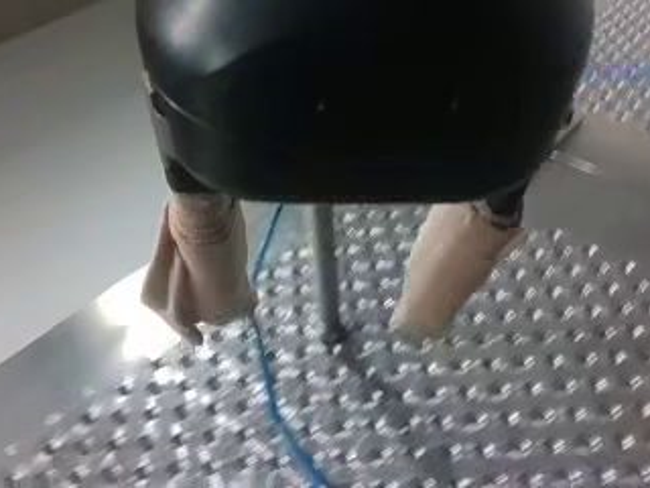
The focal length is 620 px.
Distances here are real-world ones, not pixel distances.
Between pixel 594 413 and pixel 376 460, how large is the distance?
0.094 meters

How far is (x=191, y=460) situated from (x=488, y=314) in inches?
6.21

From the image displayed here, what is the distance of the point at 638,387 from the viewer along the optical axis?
274mm

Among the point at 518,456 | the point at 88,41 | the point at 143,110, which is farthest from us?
the point at 88,41

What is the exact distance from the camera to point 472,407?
271mm

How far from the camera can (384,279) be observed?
0.331 meters

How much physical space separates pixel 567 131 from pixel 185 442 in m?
0.317

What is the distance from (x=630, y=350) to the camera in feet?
0.949

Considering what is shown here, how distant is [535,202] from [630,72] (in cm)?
18.2

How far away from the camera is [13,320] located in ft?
1.056

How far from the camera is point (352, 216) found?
1.217ft

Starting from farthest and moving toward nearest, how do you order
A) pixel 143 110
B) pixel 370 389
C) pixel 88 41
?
pixel 88 41 → pixel 143 110 → pixel 370 389

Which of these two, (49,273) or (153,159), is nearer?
(49,273)

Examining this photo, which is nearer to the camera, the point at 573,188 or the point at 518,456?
the point at 518,456

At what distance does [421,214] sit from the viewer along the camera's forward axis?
369 mm

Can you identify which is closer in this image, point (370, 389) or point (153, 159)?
point (370, 389)

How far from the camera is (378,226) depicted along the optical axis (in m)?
0.363

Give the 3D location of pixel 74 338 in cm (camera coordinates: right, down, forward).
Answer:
(-12.8, 4.8, 31.0)

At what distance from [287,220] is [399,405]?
14.1cm

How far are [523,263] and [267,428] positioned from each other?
16.3 centimetres

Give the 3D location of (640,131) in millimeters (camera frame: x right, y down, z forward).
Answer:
(207, -74, 420)

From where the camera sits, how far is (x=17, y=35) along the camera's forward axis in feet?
1.969

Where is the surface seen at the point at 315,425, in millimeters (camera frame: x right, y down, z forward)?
(-4, 79, 267)
